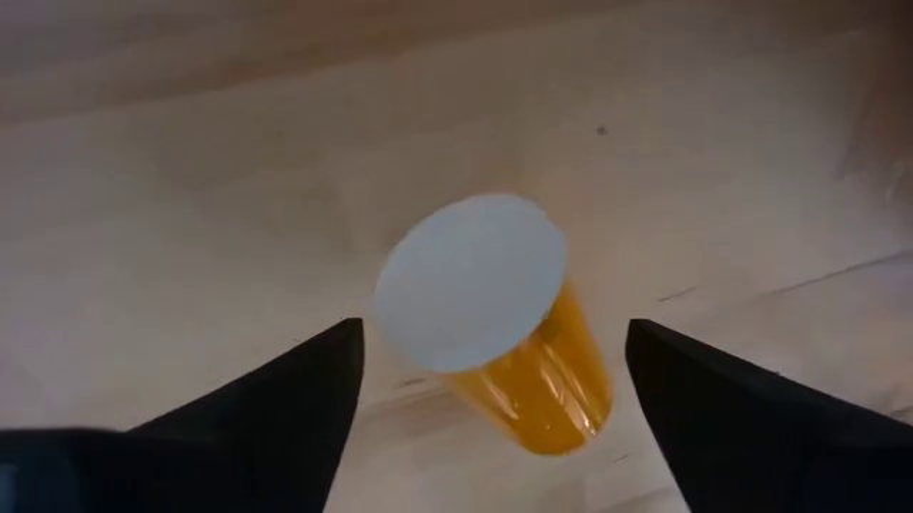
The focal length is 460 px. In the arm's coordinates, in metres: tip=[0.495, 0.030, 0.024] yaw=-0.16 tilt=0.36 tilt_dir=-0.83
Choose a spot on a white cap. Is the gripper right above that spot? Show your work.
White cap: at (471, 280)
Going straight down, the gripper lands at: (502, 341)
Error right in the picture: about -0.007 m
Error up in the picture: about 0.018 m
Picture right, in the arm's axes = (cos(yaw), sin(yaw)) = (cos(-0.16), sin(-0.16)) = (0.987, -0.159)
Picture up, in the arm's axes = (-sin(yaw), cos(yaw)) = (0.159, 0.987)
Move = error right * picture right + error up * picture up = -0.007 * (0.987, -0.159) + 0.018 * (0.159, 0.987) = (-0.004, 0.019) m
New position = tip + move = (0.495, 0.030) + (-0.004, 0.019) = (0.491, 0.049) m
Distance to move = sqrt((-0.004)^2 + 0.019^2) = 0.019 m
Lined up (within 0.02 m)? 0.019 < 0.02, so yes
